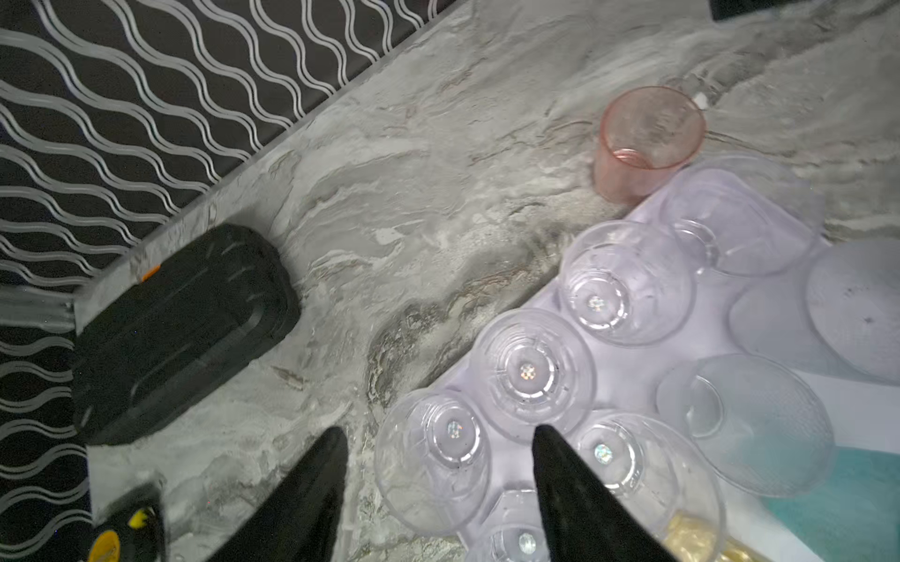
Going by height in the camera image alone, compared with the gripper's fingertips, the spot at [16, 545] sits lower.
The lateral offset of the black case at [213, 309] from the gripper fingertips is 236 millimetres left.
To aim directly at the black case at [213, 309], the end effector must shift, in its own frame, down.
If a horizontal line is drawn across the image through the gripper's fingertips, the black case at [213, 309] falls above it.
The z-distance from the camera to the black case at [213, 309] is 324 millimetres.
